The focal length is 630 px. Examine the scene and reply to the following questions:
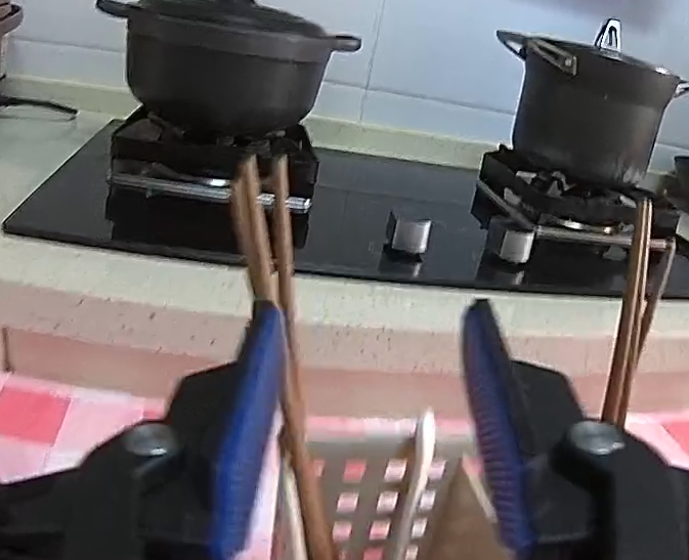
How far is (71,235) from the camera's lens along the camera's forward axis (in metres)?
0.473

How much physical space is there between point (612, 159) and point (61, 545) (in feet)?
2.406

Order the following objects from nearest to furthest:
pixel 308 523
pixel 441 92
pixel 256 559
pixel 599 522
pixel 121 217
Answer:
pixel 599 522 → pixel 308 523 → pixel 256 559 → pixel 121 217 → pixel 441 92

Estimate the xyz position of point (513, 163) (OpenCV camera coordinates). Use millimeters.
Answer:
(217, -146, 781)

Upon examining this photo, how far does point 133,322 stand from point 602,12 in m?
0.951

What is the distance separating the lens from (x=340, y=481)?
0.249 meters

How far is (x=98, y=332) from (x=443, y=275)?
0.942 ft

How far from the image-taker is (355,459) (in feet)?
0.807

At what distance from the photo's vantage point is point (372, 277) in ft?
1.710

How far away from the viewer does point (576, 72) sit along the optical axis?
66.1cm

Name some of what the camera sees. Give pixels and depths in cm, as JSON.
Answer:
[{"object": "black hob", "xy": [357, 229], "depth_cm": 62.0}]

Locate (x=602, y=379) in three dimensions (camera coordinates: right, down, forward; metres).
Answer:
(0.221, 0.093, 0.516)

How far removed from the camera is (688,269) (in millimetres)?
671

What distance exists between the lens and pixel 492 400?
0.095m

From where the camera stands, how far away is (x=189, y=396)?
10.0 cm

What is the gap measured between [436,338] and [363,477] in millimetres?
222

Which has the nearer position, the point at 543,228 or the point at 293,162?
the point at 293,162

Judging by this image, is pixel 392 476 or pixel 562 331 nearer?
pixel 392 476
